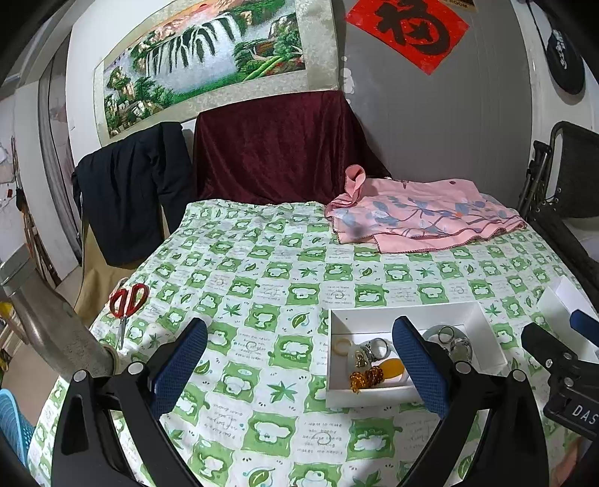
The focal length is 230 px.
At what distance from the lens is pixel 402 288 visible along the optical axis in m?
0.308

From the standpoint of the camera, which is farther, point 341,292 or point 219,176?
point 219,176

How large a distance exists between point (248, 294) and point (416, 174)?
2.236 ft

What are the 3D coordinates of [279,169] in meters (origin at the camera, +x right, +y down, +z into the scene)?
(-0.054, -0.218, 0.558)

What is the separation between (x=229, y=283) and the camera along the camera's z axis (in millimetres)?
351

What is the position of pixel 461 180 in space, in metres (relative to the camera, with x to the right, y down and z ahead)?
(0.548, -0.252, 0.615)

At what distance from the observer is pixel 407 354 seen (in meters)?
0.089

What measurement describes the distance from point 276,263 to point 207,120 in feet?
1.495

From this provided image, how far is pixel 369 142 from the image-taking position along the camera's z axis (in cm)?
66.5

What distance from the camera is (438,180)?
67.3 centimetres

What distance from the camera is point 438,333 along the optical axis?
227 millimetres

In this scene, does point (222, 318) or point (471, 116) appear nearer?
point (222, 318)

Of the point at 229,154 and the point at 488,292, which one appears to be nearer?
the point at 488,292

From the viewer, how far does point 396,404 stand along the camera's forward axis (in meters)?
0.176

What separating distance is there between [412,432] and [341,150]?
1.765ft

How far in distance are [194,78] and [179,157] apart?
0.312 m

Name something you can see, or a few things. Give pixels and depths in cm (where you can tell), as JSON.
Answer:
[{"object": "folded pink floral cloth", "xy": [419, 215], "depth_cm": 44.6}, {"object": "cream ring", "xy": [343, 345]}, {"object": "orange stone", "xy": [393, 366], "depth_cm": 20.5}, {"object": "dark jacket", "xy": [131, 187], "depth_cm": 62.0}, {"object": "maroon-draped chair", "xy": [277, 150], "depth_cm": 53.3}, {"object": "white box", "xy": [483, 326], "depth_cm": 19.1}]

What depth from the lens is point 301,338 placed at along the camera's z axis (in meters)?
0.257
